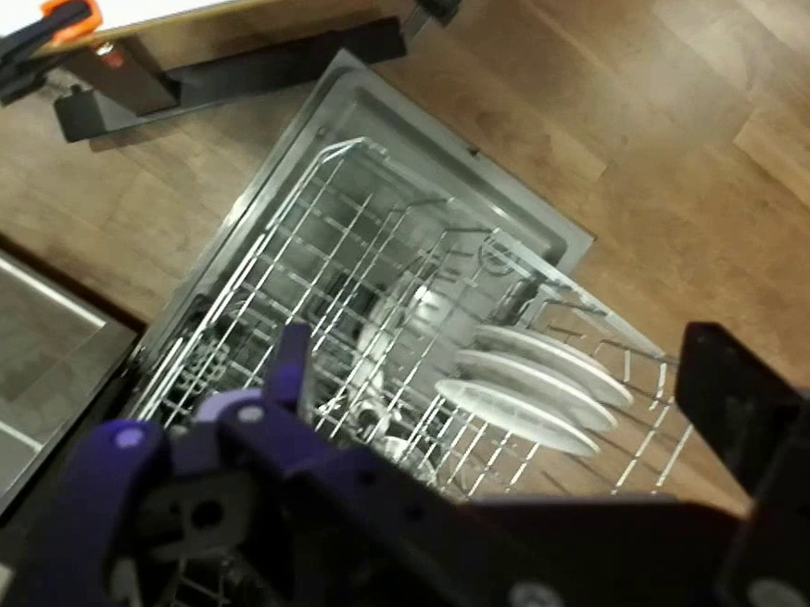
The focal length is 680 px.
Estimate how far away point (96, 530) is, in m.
0.09
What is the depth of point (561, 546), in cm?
8.8
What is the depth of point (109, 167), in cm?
133.7
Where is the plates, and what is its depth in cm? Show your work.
Location: (516, 415)
Opposite edges: (439, 382), (598, 448)
Span in the image = sqrt((598 - 439)^2 + (448 - 382)^2) = 172 px
Actual span: about 19.1 cm
Depth = focal length * actual span / span in the image = 680 * 19.1 / 172 = 75.5 cm
